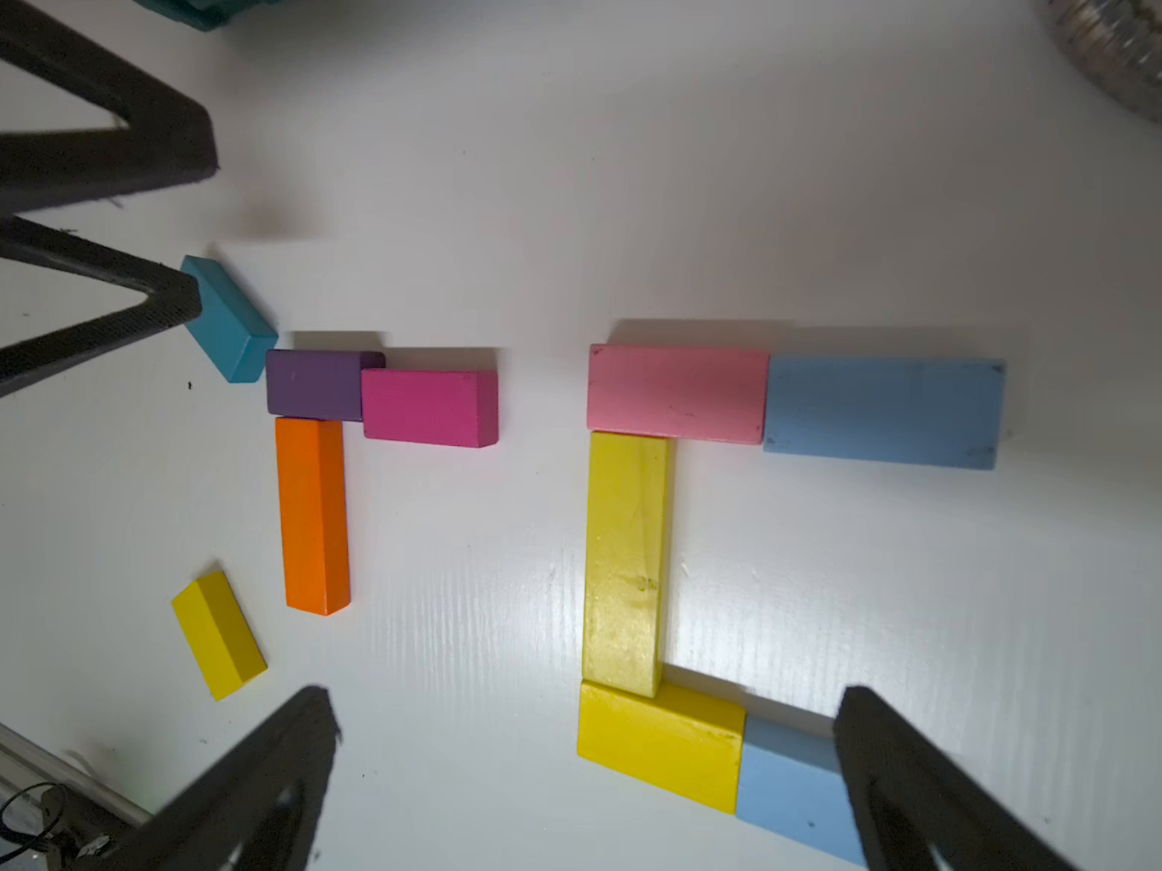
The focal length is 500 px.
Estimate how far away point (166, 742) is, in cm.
31.1
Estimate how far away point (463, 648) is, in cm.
22.1
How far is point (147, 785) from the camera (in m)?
0.32
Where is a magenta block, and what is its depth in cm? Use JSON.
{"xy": [420, 406], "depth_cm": 20.0}
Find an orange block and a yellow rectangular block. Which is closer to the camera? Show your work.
Orange block: pixel (306, 441), depth: about 23.0 cm
Yellow rectangular block: pixel (673, 738), depth: about 17.8 cm
Compare the depths: 17.8 < 23.0
Closer: yellow rectangular block
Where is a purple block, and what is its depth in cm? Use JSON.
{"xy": [316, 388], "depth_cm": 22.3}
